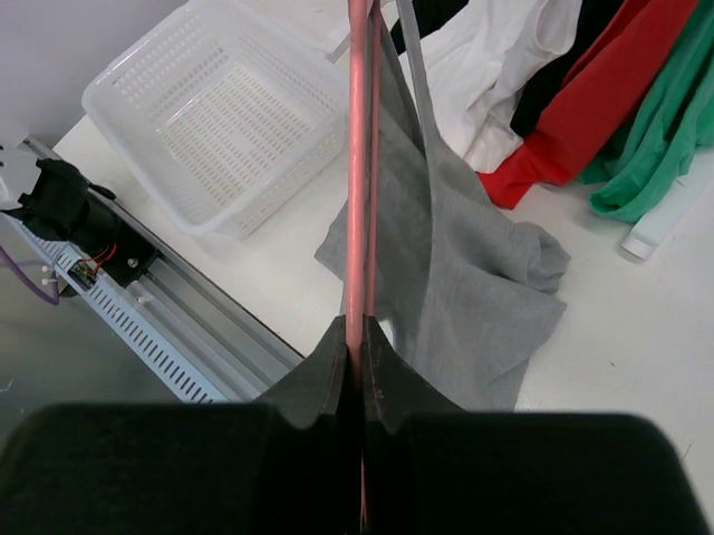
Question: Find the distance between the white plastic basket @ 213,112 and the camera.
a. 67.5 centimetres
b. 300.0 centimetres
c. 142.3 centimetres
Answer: a

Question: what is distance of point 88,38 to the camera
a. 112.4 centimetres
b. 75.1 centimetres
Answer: b

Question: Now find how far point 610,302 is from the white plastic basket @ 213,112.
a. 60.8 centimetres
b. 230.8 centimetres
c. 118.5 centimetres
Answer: a

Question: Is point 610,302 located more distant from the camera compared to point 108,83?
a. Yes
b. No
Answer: b

